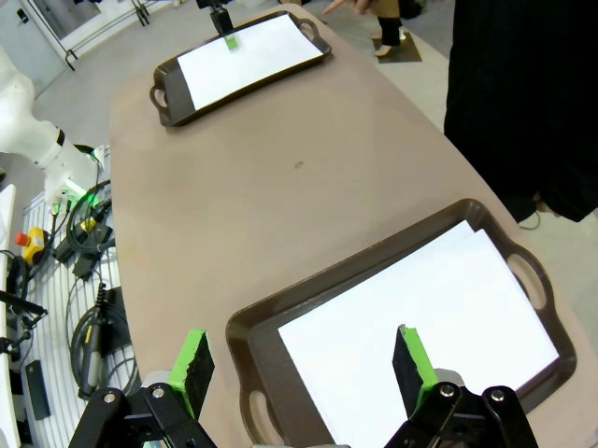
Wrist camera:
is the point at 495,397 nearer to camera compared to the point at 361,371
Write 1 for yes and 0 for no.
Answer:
1
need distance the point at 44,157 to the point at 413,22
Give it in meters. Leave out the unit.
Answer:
2.469
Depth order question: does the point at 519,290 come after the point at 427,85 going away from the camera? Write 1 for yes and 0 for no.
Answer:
0
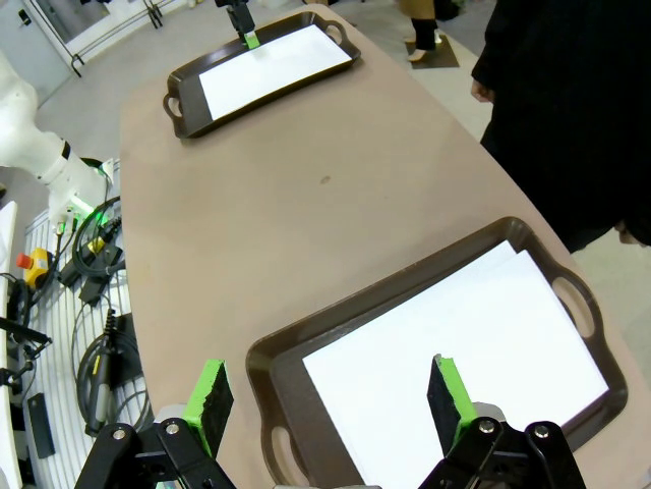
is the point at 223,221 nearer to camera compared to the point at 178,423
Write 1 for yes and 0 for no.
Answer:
0
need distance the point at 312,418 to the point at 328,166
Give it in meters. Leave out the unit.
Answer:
0.360
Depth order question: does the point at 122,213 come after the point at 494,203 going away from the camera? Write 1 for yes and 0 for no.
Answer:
1
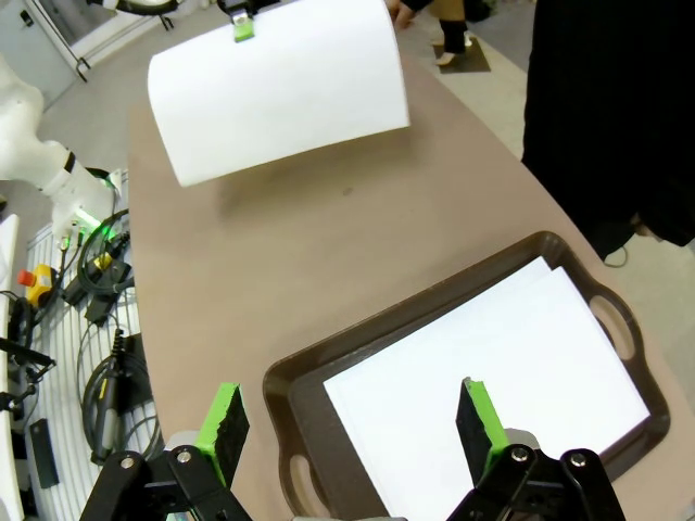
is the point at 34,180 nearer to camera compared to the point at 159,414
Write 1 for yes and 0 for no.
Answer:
0
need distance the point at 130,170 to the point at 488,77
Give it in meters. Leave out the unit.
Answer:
1.849
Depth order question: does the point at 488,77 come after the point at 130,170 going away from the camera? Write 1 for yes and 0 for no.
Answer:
1
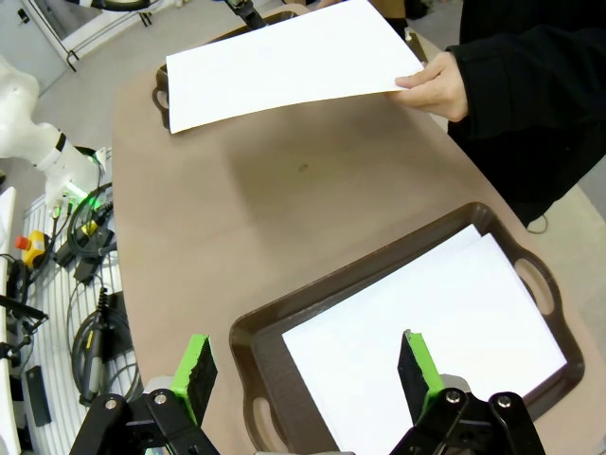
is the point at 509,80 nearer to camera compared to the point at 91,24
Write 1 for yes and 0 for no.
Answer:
1
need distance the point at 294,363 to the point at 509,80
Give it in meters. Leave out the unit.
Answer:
0.425
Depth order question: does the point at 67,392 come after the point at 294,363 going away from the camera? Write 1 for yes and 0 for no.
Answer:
1
